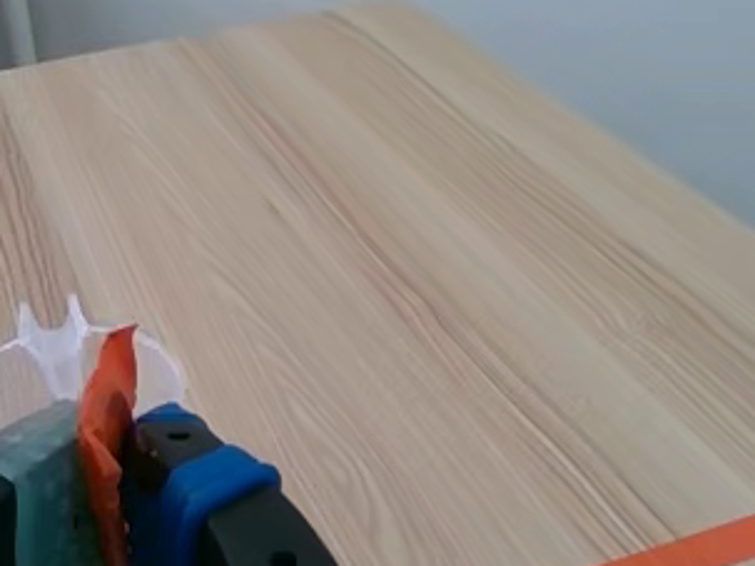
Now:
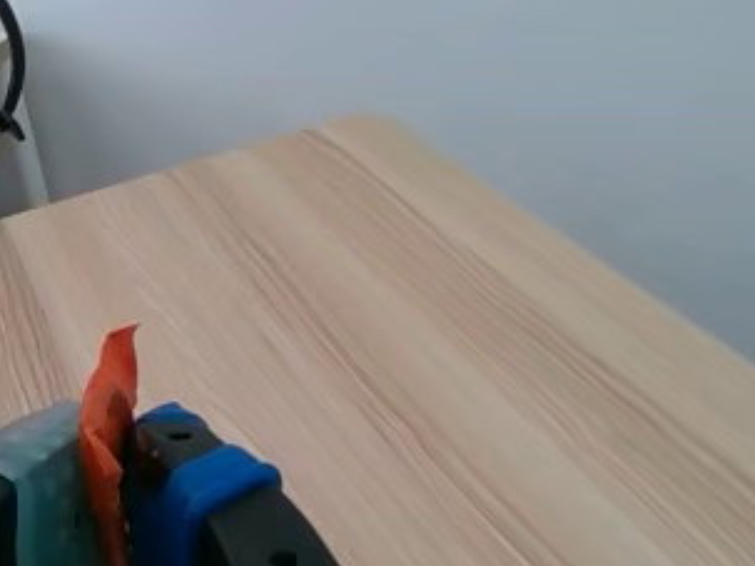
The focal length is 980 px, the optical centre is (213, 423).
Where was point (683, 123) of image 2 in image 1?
[722, 45]
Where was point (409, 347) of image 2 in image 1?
[428, 222]
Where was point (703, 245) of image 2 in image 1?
[727, 181]
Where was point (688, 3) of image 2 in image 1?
out of view
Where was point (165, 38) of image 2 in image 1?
out of view
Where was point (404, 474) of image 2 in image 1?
[417, 346]
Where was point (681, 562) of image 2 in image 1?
[722, 452]
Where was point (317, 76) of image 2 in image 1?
out of view
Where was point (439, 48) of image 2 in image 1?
out of view
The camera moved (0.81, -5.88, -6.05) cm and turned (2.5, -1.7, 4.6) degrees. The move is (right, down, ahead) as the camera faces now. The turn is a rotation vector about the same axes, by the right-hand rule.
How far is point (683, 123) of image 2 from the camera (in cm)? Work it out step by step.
Match in image 1: (722, 45)
Lens distortion: too large to triangulate
Depth ≈ 103.8 cm
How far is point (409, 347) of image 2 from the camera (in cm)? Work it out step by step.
Match in image 1: (428, 222)
Lens distortion: small
Without the rotation = (428, 222) rotated by (-2.5, 1.7, -4.6) degrees = (442, 247)
Disparity in y = 247 - 347 = -100 px
Pixels from centre = 247 - 423 = -176 px
Depth = (focal length × move down - pixels from centre × move ahead) / disparity = (980 × (-5.88) - (-176) × (-6.05)) / (-100) = (-5762.4 - 1064.8) / (-100) = -6827.2 / (-100) = 68.3 cm
